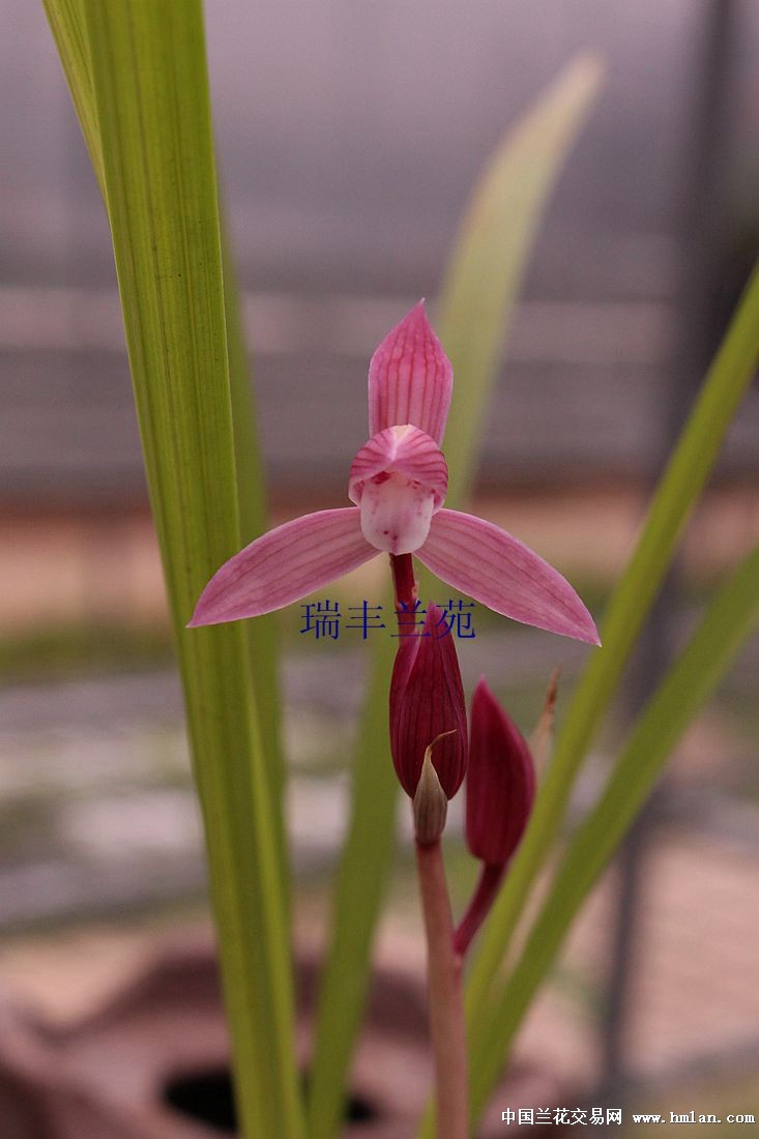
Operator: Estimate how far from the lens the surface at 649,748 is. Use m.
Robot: 0.277
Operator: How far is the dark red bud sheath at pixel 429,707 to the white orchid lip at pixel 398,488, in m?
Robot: 0.029
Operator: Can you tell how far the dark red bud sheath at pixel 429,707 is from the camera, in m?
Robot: 0.221
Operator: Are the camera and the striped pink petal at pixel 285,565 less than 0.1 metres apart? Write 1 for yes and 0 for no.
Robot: 0
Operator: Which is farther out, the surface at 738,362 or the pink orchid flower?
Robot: surface at 738,362
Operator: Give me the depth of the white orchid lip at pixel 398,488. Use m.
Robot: 0.211
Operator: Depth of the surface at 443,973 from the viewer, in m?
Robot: 0.240
